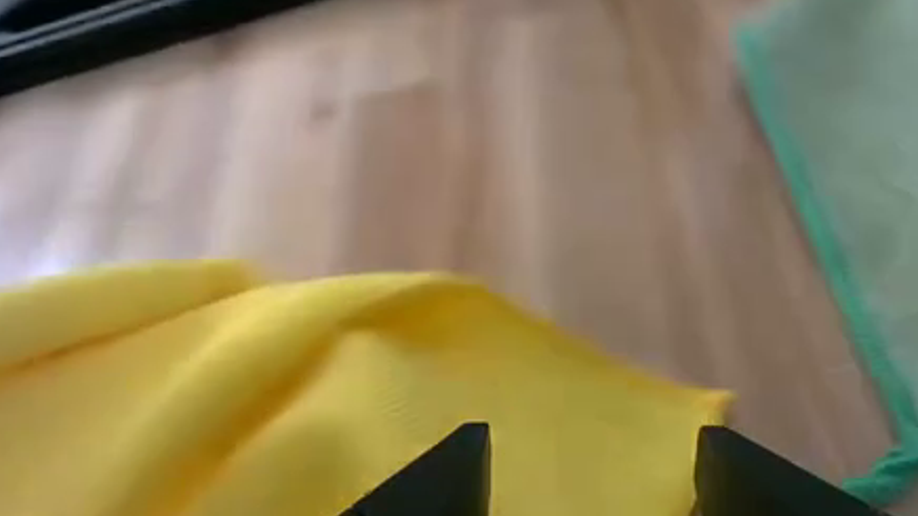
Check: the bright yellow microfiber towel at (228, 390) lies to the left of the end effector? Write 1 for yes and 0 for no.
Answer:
1
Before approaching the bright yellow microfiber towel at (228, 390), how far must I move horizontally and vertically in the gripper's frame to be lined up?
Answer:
10.1 cm to the left, 2.4 cm down
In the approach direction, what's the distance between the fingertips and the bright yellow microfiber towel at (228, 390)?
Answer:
8.1 cm
